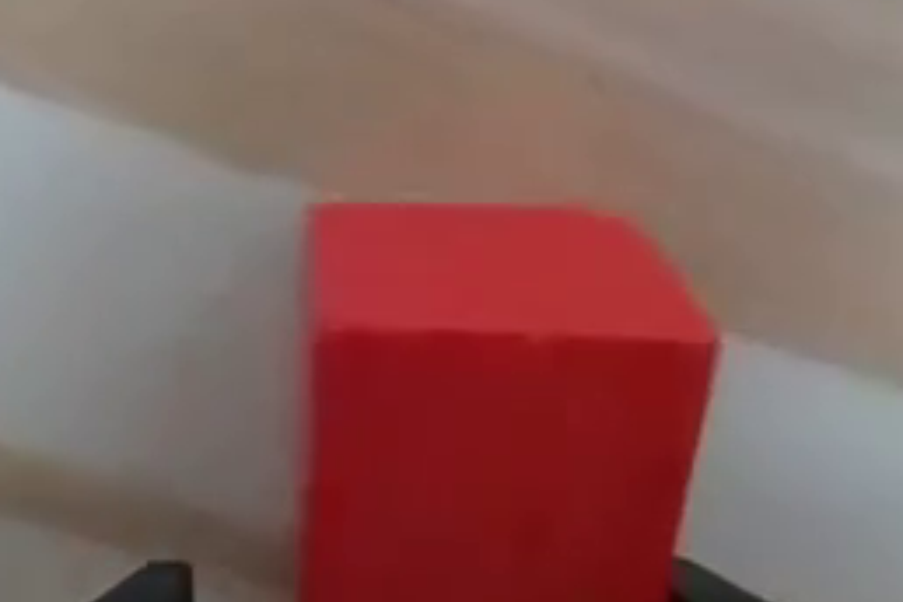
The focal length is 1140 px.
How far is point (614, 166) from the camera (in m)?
0.11
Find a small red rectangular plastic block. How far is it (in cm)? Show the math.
Pixel: (509, 323)
Opposite edges: (304, 553), (668, 566)
Apparent size = √((668 - 304)² + (566 - 553)²) = 364 px
Real size ≈ 2.8 cm
Distance = focal length × real size / apparent size = 1140 × 2.8 / 364 = 8.8 cm
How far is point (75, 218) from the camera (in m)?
0.11
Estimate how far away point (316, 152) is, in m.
0.10
